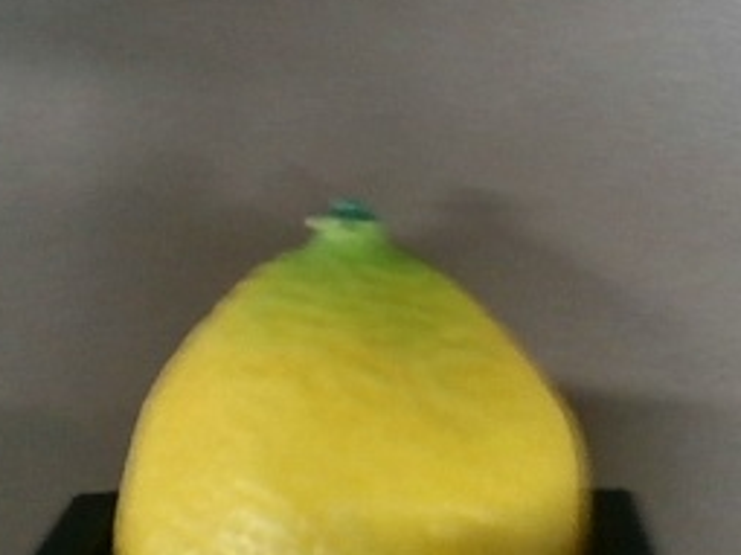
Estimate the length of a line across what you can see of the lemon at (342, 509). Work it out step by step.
True size ≈ 5.5 cm
Edges: (120, 509), (585, 509)
Apparent size = 585 - 120 = 465 px
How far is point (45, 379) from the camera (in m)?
0.174
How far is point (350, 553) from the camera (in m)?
0.118
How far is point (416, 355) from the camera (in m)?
0.134
